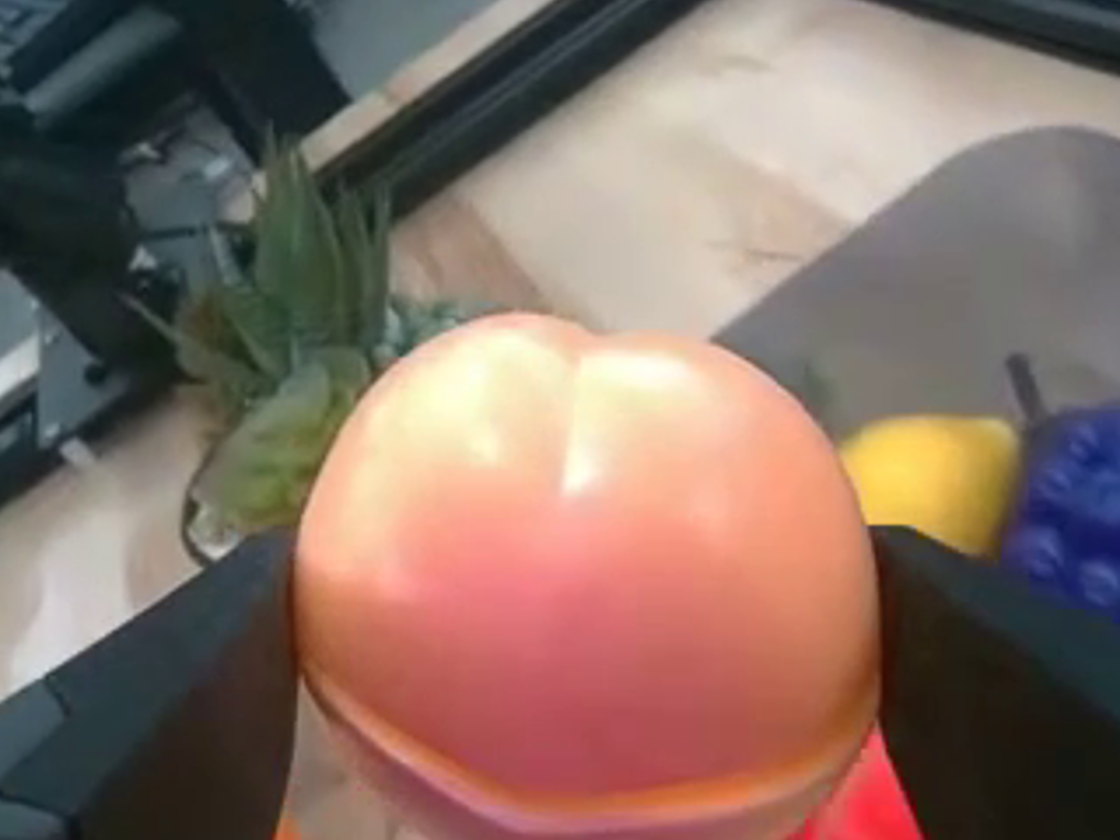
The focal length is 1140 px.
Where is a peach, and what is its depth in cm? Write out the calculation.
Location: (582, 600)
Endpoints: (295, 603), (880, 603)
Size in pixels = 880 - 295 = 585 px
Real size ~ 4.8 cm
Depth = focal length * real size / size in pixels = 1140 * 4.8 / 585 = 9.4 cm
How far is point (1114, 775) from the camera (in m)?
0.069
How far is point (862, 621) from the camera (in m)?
0.092
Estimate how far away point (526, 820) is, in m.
0.088
